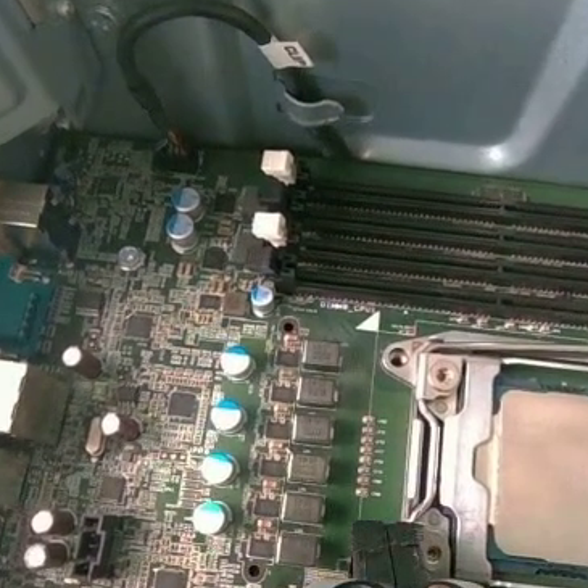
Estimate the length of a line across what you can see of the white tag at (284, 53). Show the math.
Actual size: about 1.1 cm
Opposite edges: (263, 53), (306, 53)
Apparent size = 306 - 263 = 43 px
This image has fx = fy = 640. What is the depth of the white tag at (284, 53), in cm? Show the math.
Distance = focal length * actual size / apparent size = 640 * 1.1 / 43 = 16.4 cm
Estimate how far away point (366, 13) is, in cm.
15.1
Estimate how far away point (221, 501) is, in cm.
16.7
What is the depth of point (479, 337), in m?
0.183
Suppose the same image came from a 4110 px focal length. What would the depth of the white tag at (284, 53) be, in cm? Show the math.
Distance = focal length * actual size / apparent size = 4110 * 1.1 / 43 = 105.1 cm
